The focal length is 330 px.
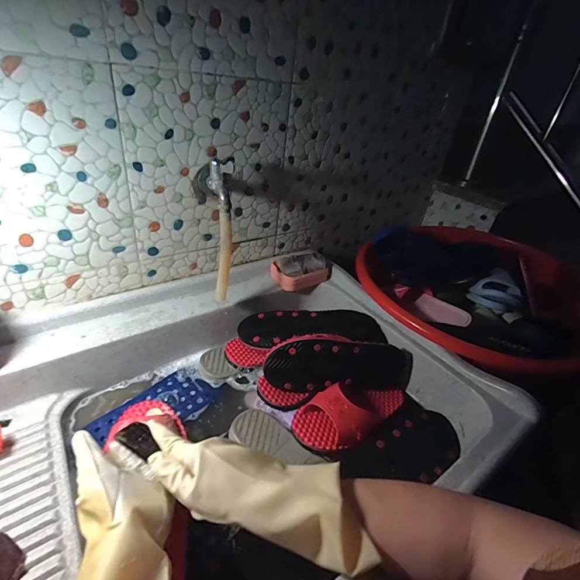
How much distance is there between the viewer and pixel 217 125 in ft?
1.82

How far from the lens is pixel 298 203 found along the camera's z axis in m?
0.75

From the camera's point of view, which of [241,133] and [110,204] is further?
[241,133]

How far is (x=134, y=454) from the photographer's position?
1.217 ft

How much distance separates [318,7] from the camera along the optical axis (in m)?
0.54

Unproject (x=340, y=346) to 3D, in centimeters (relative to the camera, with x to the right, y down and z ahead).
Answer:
(8.7, 9.7, 57.3)

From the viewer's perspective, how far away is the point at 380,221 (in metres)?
0.95

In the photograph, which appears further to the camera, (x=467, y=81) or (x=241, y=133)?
(x=467, y=81)

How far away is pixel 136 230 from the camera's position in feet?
1.86

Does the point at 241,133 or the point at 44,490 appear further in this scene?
the point at 241,133

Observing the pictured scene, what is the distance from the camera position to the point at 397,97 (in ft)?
2.52

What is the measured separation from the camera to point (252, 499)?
325 millimetres

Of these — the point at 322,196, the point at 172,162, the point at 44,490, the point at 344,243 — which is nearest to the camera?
the point at 44,490

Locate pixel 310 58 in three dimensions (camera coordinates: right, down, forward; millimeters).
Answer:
(35, -404, 584)

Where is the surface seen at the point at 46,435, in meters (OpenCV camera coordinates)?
(-0.343, 0.206, 0.471)

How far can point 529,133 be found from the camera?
79.9 centimetres

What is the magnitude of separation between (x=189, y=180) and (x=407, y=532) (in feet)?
1.86

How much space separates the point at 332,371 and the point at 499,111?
76.9 centimetres

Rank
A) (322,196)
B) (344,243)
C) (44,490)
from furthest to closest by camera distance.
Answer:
(344,243), (322,196), (44,490)

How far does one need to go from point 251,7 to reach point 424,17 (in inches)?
15.45

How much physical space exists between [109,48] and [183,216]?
25.3cm

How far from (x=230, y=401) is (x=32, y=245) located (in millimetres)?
395

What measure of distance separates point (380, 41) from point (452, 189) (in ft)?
1.61
